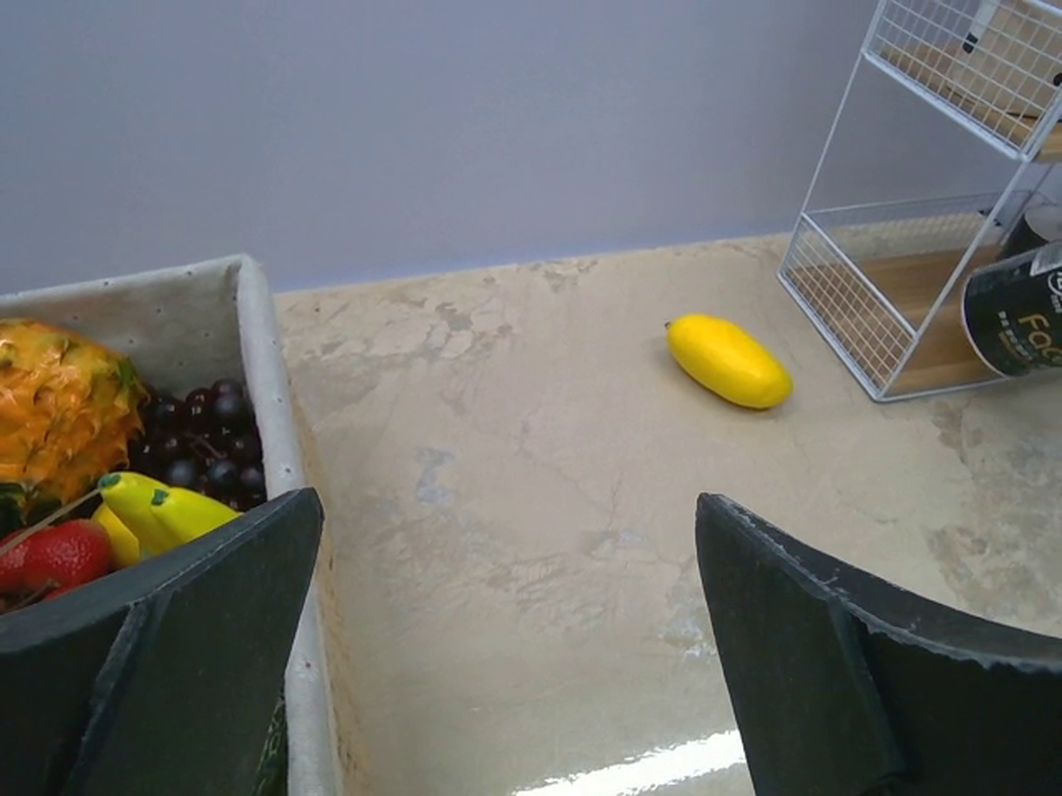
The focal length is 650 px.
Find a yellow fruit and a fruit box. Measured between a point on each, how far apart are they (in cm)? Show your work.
Yellow fruit: pixel (714, 349), depth ≈ 56.6 cm
Fruit box: pixel (193, 324), depth ≈ 42.5 cm
Difference across the image ≈ 38.1 cm
Depth difference = 56.6 − 42.5 = 14.1 cm
Total distance = √(difference across the image² + depth difference²) = √(38.1² + 14.1²) = 40.6 cm
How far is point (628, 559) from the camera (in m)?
0.482
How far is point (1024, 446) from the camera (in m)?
0.572
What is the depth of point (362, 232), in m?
0.661
